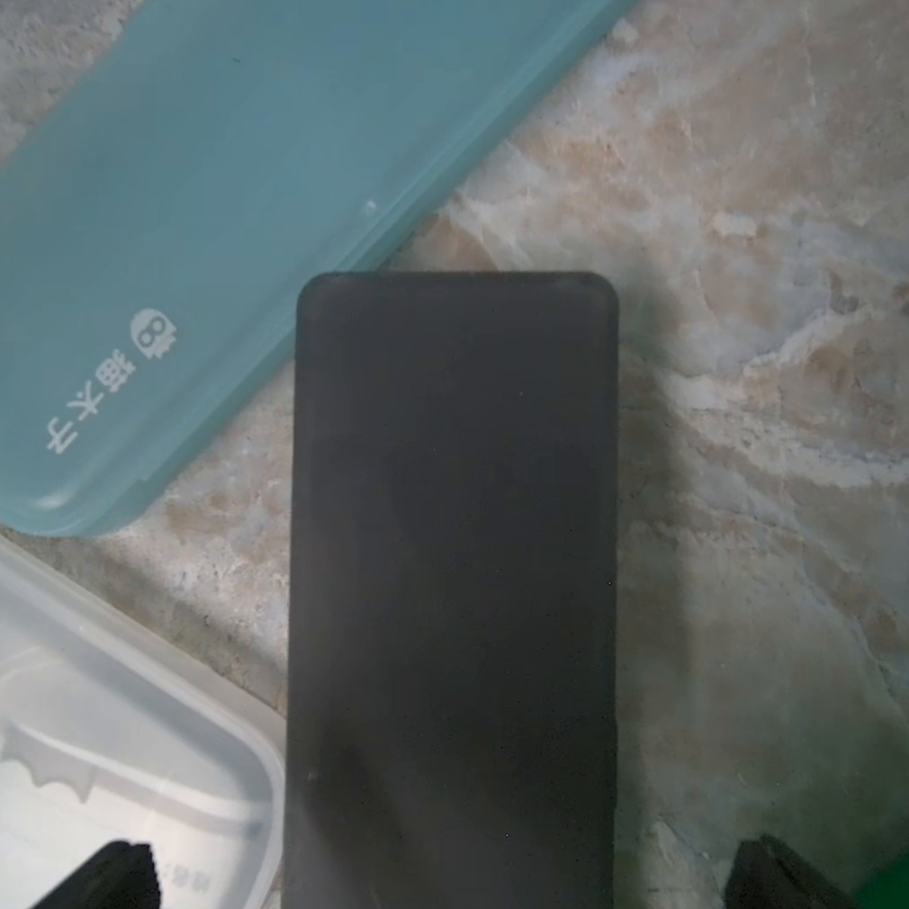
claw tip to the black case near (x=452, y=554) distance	5 cm.
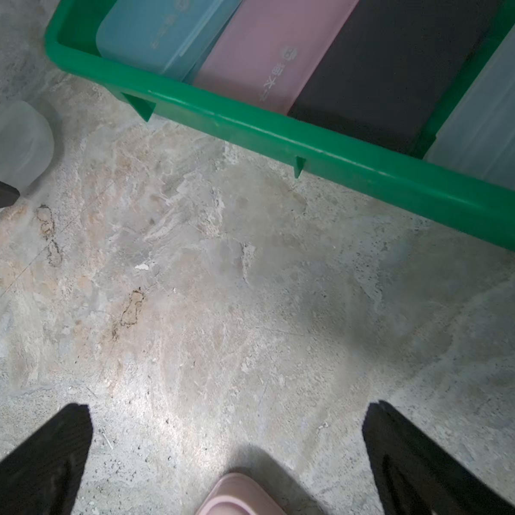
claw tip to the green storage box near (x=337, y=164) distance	11 cm.
